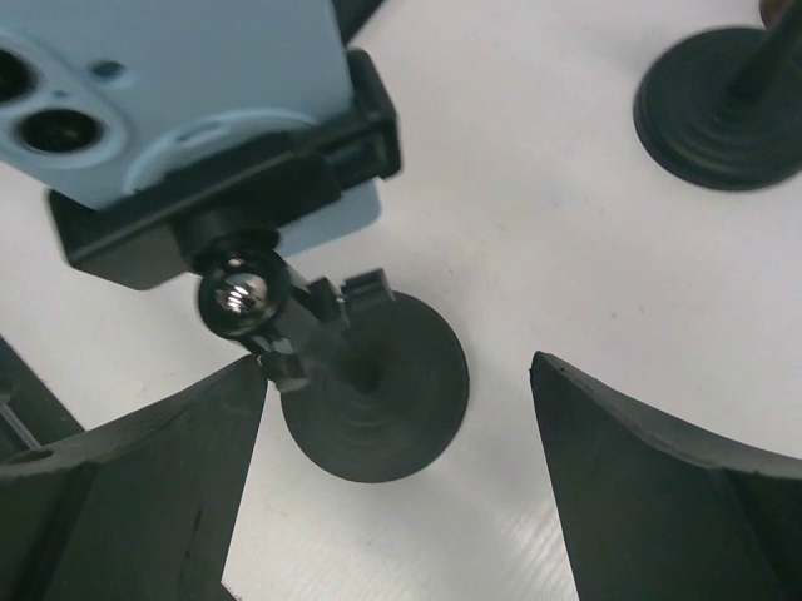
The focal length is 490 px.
Prompt: Along the horizontal axis, is the end effector left of the clamp stand at (719, 99)?
Response: Yes.

Prompt: Is the phone at (123, 90) positioned nearer to the camera than the clamp stand at (719, 99), or farther away from it? Answer with closer or farther.
Response: Closer.

Prompt: Tell me: right or left, which way does the phone at (123, 90) have to move to be centred across the width of the photo?
Response: Right.

